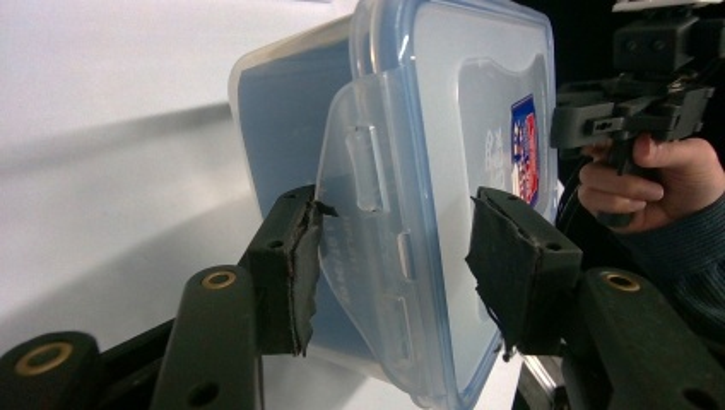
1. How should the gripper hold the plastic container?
Grip it gently but firmly so the plastic doesn't bend or slip.
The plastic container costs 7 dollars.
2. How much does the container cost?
The container costs 7 dollars.
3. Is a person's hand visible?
Yes, a hand is visible on the right.
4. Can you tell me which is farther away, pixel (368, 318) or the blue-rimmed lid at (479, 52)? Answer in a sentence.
Between pixel (368, 318) and the blue-rimmed lid at (479, 52), the object deeper in the scene is the blue-rimmed lid at (479, 52).
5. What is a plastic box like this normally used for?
It is normally used for storing food.
